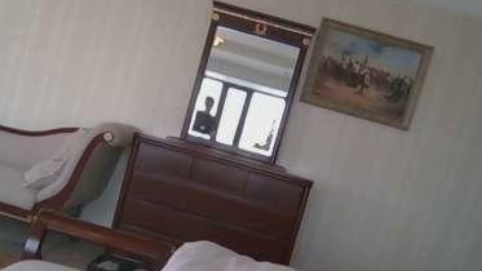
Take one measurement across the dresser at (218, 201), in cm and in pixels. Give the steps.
Actual size ≈ 114.1 cm
Opposite edges: (124, 178), (300, 222)
Size in the image = sqrt((300 - 124)^2 + (222 - 178)^2) = 181 px
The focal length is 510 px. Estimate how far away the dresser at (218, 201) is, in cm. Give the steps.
Depth = focal length * actual size / size in the image = 510 * 114.1 / 181 = 321.5 cm
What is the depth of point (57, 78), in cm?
367.8
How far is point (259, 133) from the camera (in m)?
3.642
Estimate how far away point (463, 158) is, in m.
3.658
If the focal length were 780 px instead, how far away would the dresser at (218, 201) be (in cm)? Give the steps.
Depth = focal length * actual size / size in the image = 780 * 114.1 / 181 = 491.7 cm
